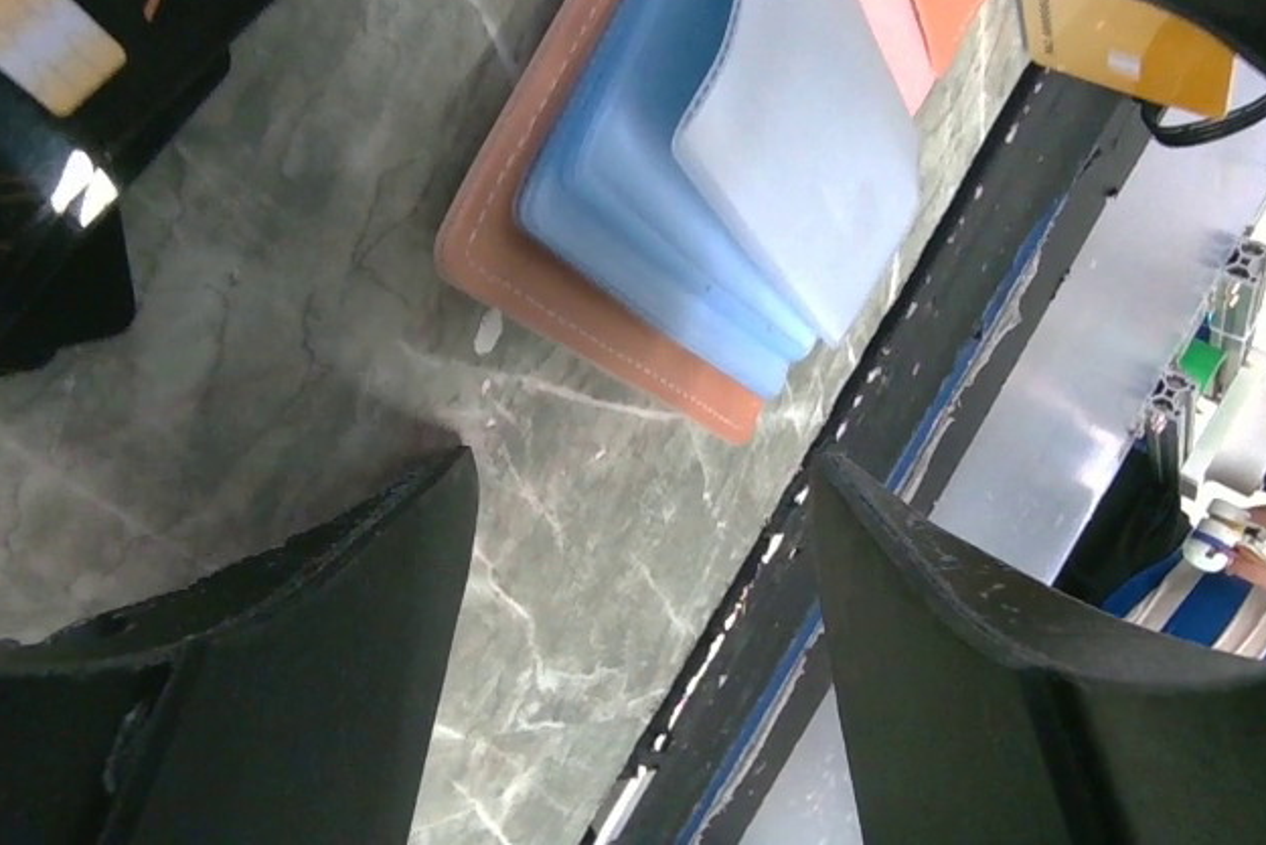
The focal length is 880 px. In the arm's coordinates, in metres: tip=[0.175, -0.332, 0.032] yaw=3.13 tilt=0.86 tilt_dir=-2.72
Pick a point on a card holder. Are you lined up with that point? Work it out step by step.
Card holder: pixel (495, 262)
Going straight down, the gripper lands at: (548, 408)
Offset right in the image ≈ -0.015 m
Offset up in the image ≈ 0.039 m
Image right, in the arm's axes = (cos(yaw), sin(yaw)) = (cos(3.13), sin(3.13)) = (-1.000, 0.012)
Image up, in the arm's axes = (-sin(yaw), cos(yaw)) = (-0.012, -1.000)
Move = offset right · image right + offset up · image up = -0.015 · (-1.000, 0.012) + 0.039 · (-0.012, -1.000) = (0.015, -0.039) m
Target = tip + move = (0.175, -0.332) + (0.015, -0.039) = (0.190, -0.371) m
Length of the move = √(0.015² + (-0.039)²) = 0.042 m
Lined up (within 0.02 m)? 0.042 ≥ 0.02, so no
